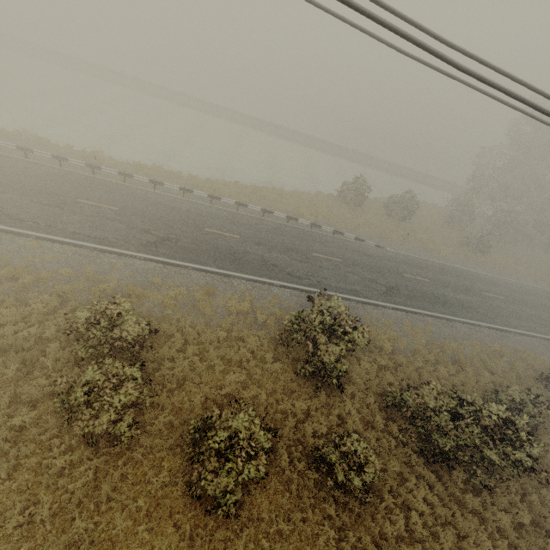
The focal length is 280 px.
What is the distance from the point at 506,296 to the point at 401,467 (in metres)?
20.1

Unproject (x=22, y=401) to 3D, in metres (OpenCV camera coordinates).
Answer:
(-7.83, 3.94, 8.54)

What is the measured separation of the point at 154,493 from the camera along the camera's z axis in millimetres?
7812

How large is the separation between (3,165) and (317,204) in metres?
22.8

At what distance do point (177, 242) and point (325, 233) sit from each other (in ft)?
38.7

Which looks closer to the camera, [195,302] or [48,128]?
[195,302]

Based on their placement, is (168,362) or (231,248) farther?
(231,248)

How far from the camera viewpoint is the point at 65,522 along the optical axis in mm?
6938

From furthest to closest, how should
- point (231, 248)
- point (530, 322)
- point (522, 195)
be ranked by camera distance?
point (522, 195)
point (530, 322)
point (231, 248)

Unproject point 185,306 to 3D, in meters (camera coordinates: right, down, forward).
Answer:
(-4.21, 1.47, 12.90)

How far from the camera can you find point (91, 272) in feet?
41.0

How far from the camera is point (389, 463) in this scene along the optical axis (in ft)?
33.6

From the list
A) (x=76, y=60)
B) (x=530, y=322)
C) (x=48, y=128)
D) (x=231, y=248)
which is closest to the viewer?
(x=231, y=248)

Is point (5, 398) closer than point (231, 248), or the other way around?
point (5, 398)

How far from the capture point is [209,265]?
15.3m

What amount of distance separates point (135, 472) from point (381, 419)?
887cm

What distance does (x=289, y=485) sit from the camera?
8.89m

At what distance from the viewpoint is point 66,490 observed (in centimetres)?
736
